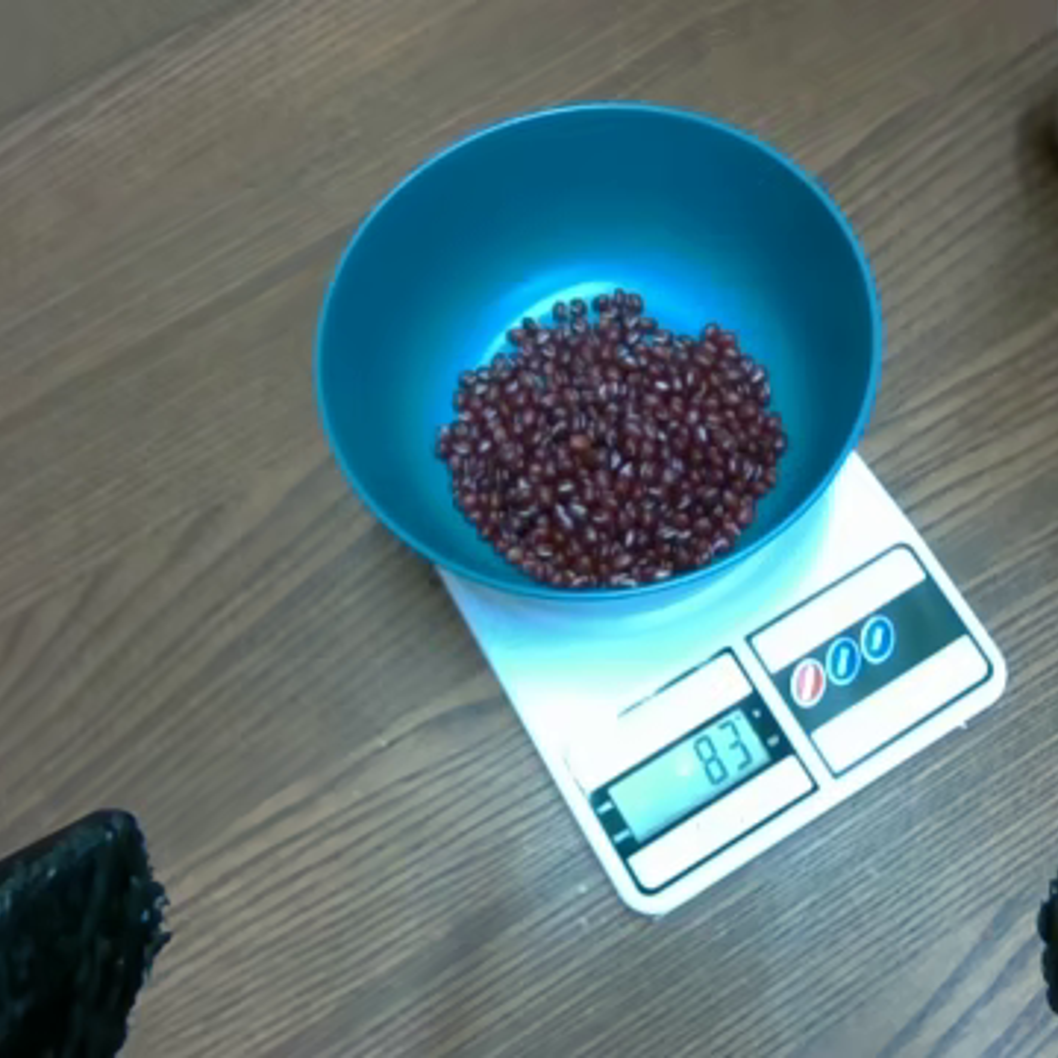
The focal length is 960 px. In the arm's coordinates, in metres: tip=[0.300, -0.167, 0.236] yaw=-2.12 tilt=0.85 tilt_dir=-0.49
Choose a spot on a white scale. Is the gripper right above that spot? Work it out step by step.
White scale: pixel (724, 700)
Where the gripper would land: (658, 907)
Gap right in the image ≈ 0.023 m
Gap up in the image ≈ 0.066 m
Image right, in the arm's axes = (cos(yaw), sin(yaw)) = (cos(-2.12), sin(-2.12)) = (-0.522, -0.853)
Image up, in the arm's axes = (-sin(yaw), cos(yaw)) = (0.853, -0.522)
Move = gap right × image right + gap up × image up = 0.023 × (-0.522, -0.853) + 0.066 × (0.853, -0.522) = (0.044, -0.054) m
Target = tip + move = (0.300, -0.167) + (0.044, -0.054) = (0.344, -0.221) m
Distance to move = √(0.044² + (-0.054)²) = 0.070 m
Lined up (within 0.02 m)? 0.070 ≥ 0.02, so no
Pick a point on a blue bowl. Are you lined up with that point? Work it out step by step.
Blue bowl: pixel (601, 195)
Where the gripper would land: (658, 907)
Gap right in the image ≈ -0.016 m
Gap up in the image ≈ 0.228 m
Image right, in the arm's axes = (cos(yaw), sin(yaw)) = (cos(-2.12), sin(-2.12)) = (-0.522, -0.853)
Image up, in the arm's axes = (-sin(yaw), cos(yaw)) = (0.853, -0.522)
Move = gap right × image right + gap up × image up = -0.016 × (-0.522, -0.853) + 0.228 × (0.853, -0.522) = (0.203, -0.105) m
Target = tip + move = (0.300, -0.167) + (0.203, -0.105) = (0.503, -0.272) m
Distance to move = √(0.203² + (-0.105)²) = 0.229 m
Lined up (within 0.02 m)? 0.229 ≥ 0.02, so no
